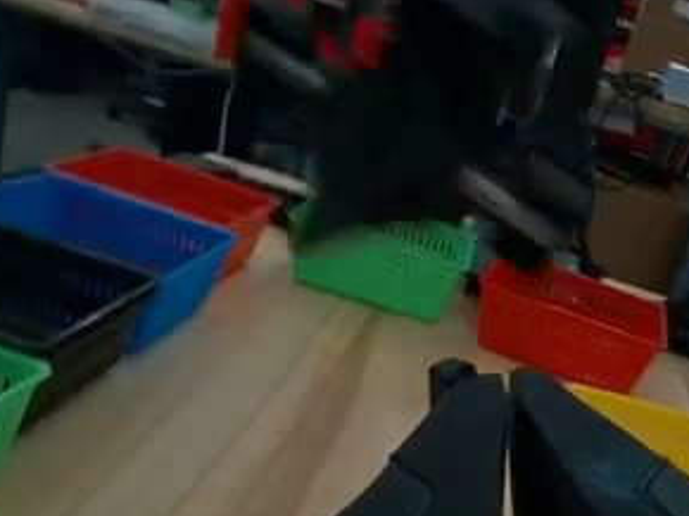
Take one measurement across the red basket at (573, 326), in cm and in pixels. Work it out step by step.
Actual size ≈ 14.6 cm
Opposite edges: (483, 297), (654, 354)
Apparent size = √((654 − 483)² + (354 − 297)²) = 180 px
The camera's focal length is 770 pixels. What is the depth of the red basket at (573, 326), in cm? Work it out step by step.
Depth = focal length × actual size ÷ apparent size = 770 × 14.6 ÷ 180 = 62.5 cm
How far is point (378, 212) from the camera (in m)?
0.34
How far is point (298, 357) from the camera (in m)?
0.54
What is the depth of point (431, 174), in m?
0.34
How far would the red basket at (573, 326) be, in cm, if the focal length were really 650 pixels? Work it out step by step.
Depth = focal length × actual size ÷ apparent size = 650 × 14.6 ÷ 180 = 52.7 cm
